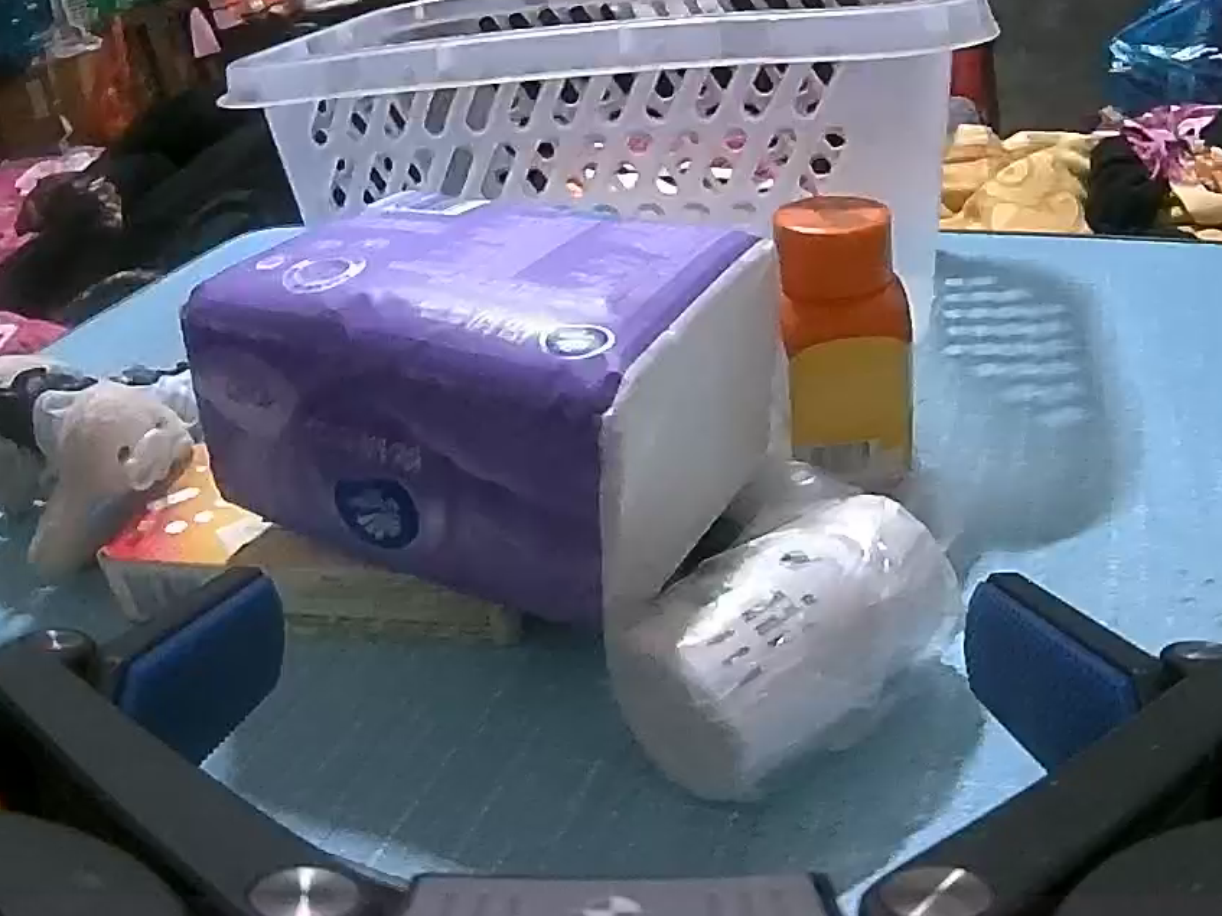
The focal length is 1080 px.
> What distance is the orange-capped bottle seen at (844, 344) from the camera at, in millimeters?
Around 283mm.
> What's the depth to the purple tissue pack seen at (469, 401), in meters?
That's 0.217m.
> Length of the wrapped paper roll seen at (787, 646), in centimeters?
7.6cm end to end.
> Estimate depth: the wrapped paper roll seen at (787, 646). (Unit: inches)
It's about 7.8in away.
